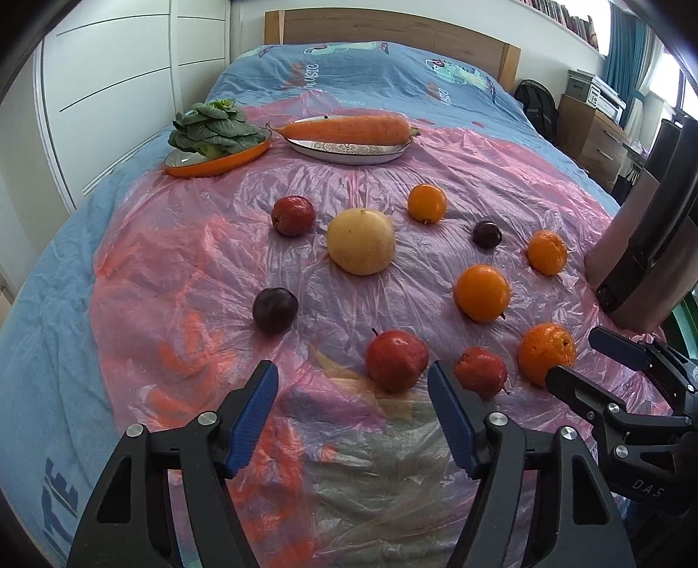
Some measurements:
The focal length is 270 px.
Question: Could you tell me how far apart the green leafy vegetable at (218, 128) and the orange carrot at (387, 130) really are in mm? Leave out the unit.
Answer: 233

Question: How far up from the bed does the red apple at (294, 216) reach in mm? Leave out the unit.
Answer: 19

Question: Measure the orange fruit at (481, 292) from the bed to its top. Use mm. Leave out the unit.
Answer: 27

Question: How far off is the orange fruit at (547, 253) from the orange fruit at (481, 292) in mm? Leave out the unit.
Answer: 111

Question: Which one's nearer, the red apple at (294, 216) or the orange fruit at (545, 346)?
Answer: orange fruit

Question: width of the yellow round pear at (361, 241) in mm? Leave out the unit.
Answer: 47

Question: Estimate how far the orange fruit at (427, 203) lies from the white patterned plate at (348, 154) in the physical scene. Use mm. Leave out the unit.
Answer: 130

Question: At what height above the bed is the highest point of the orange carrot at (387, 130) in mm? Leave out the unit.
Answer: 41

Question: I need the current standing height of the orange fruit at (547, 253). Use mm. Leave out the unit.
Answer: 38

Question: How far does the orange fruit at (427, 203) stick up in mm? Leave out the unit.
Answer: 27

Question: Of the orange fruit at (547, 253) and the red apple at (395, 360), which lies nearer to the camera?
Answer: red apple

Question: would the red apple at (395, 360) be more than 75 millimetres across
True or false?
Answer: False.

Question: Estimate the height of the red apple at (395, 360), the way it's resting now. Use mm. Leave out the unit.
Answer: 19

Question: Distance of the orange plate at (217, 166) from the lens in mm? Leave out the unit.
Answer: 280

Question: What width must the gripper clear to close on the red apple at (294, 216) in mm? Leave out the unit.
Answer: 35

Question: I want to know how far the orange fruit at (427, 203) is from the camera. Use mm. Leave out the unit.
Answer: 228

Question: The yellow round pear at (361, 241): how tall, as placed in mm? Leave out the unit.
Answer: 31

